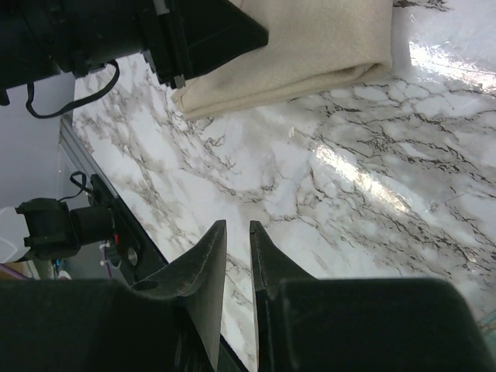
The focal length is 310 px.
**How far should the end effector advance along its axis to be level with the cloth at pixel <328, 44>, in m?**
Roughly 0.129 metres.

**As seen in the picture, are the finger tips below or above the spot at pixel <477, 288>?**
Above.

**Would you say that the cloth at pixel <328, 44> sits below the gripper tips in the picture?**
No.

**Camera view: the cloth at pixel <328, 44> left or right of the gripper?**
Right.

